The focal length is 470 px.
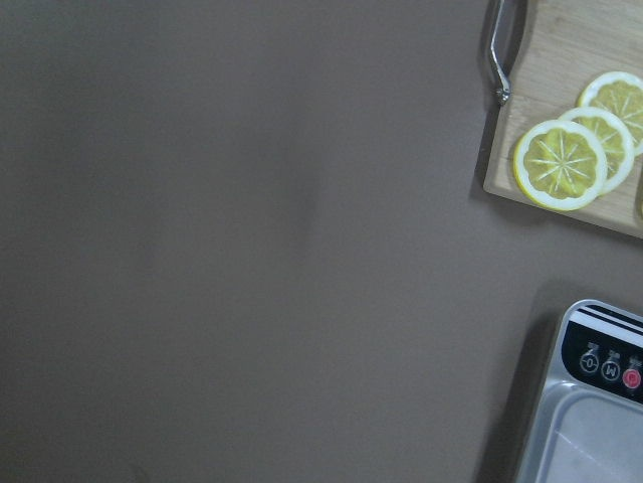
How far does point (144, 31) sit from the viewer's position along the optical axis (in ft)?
1.005

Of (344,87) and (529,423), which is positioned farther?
(344,87)

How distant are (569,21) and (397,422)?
29.0 cm

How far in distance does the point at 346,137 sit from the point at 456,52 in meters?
0.099

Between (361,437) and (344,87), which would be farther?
(344,87)

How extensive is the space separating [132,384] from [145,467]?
0.162ft

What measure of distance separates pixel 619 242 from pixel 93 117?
0.360 metres

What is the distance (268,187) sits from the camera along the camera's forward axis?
30.3 cm

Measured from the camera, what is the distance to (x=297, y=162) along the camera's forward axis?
12.06 inches

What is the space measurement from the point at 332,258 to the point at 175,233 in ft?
0.330

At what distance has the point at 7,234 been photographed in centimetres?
28.7

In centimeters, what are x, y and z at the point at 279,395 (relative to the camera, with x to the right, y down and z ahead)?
(-2.6, 9.4, 29.1)

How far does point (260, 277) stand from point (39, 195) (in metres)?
0.146

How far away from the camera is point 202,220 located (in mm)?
298

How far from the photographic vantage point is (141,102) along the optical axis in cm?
30.2

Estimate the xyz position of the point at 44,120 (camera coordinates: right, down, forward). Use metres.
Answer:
(-0.176, -0.079, 0.295)

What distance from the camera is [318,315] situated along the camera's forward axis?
0.298m

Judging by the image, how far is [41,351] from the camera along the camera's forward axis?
0.282 metres

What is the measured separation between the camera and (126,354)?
28.6 centimetres

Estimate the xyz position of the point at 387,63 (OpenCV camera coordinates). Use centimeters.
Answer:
(4.4, -12.3, 31.8)
